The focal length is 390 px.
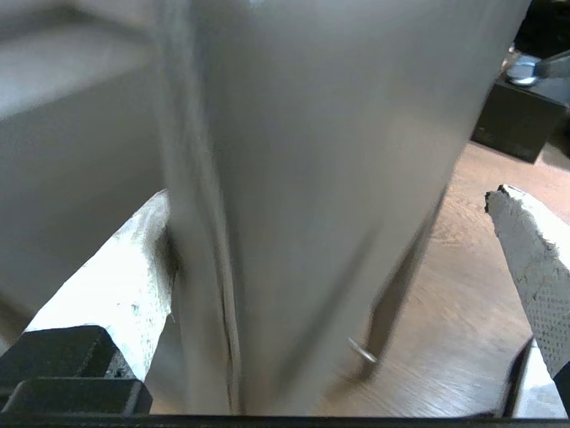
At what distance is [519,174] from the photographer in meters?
1.390

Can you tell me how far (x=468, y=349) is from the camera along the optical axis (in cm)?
88.7

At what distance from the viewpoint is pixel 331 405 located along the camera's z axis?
0.766 metres

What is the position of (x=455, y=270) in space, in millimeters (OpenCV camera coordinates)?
(475, 158, 1052)

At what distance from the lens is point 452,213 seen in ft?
3.994

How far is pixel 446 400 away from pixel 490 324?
0.254m

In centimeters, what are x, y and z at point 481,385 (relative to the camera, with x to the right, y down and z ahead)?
(43.9, 38.2, 82.8)

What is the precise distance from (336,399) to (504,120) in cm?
115.4

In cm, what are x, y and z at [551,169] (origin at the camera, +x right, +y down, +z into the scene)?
(102.2, -17.0, 142.0)

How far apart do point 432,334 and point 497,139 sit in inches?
34.87

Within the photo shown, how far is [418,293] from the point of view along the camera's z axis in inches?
38.66

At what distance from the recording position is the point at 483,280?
1.035 meters

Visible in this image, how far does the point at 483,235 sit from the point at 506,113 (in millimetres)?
500

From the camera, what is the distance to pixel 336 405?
769 millimetres

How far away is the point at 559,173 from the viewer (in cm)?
140.7

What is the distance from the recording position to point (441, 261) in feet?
3.522
